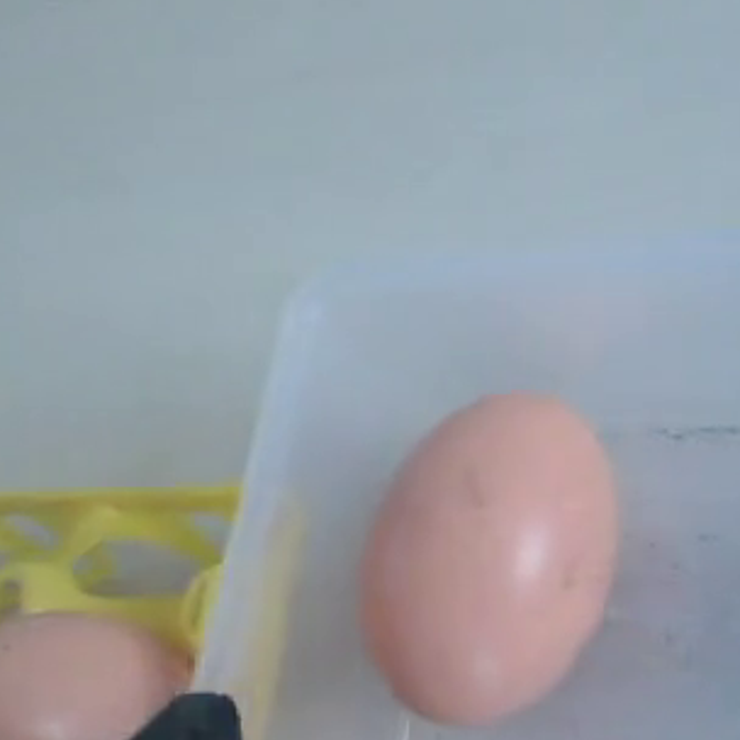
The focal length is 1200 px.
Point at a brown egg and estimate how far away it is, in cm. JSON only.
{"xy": [490, 561], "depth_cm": 18.6}
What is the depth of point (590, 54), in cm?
27.9
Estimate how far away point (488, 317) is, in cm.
19.9
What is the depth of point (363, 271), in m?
0.20
